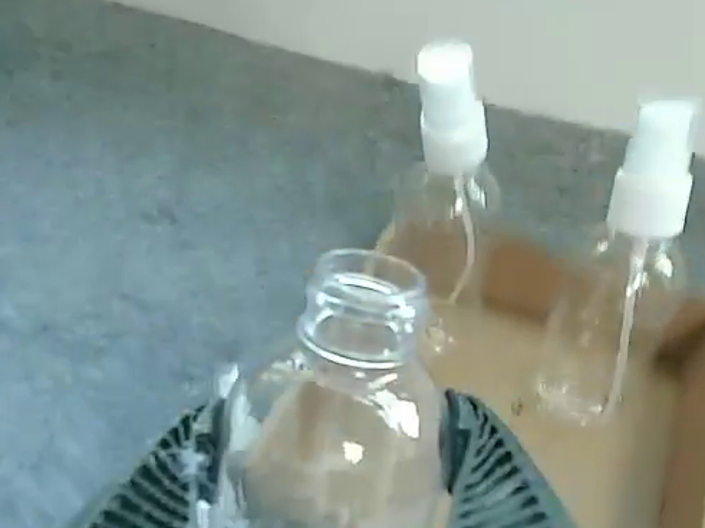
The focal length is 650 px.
Operator: In three-dimensional space, how far apart are pixel column 62, row 200 and pixel column 208, row 228?
Robot: 9.4 centimetres.
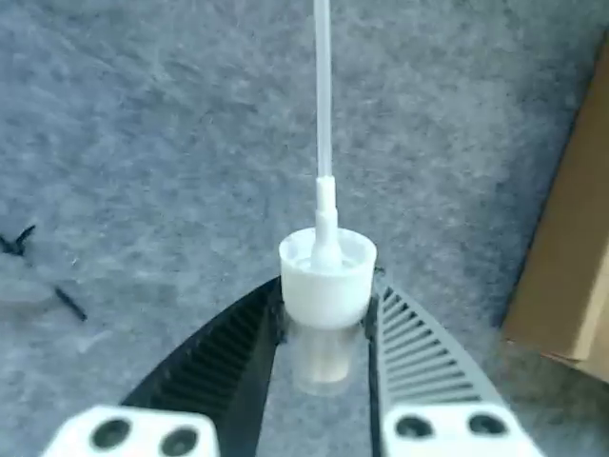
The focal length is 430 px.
Operator: In three-dimensional space, how far apart are pixel column 165, row 372 and pixel column 197, row 172?
Robot: 9.4 centimetres.
